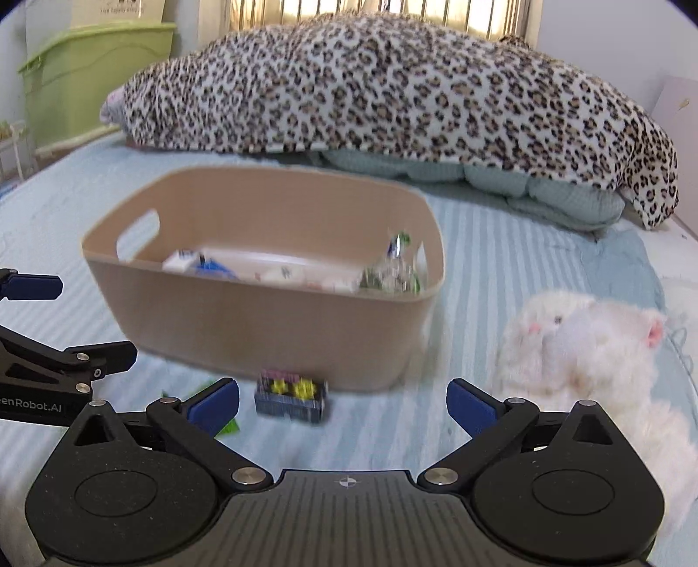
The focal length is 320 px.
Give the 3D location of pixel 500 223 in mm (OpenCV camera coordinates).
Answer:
(275, -148, 527)

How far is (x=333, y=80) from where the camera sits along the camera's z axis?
50.7 centimetres

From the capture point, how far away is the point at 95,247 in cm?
21.6

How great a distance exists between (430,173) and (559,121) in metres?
0.293

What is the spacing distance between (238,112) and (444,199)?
0.474 meters

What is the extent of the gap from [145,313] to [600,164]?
0.708 meters

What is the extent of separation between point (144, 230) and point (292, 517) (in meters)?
0.484

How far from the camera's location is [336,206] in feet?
1.145

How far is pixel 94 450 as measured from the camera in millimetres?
52

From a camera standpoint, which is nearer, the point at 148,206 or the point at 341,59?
the point at 148,206

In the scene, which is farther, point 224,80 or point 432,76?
point 224,80

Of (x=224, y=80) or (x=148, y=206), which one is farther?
(x=224, y=80)

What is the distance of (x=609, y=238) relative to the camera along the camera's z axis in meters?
0.507

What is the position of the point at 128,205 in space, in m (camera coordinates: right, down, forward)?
(-0.218, -0.100, 0.260)

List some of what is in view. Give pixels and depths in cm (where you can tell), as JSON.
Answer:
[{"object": "green scrap", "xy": [227, 425]}, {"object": "pale blue quilt", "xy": [524, 188], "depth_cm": 56.8}, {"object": "leopard-print blanket", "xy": [393, 96], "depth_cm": 49.9}, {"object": "white box", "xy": [181, 261]}, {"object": "blue packet", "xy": [214, 268]}, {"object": "tan plastic bin", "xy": [244, 314], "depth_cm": 19.8}]

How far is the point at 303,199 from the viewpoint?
0.348 m

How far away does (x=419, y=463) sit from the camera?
0.705 ft

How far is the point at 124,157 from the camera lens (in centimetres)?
68.8
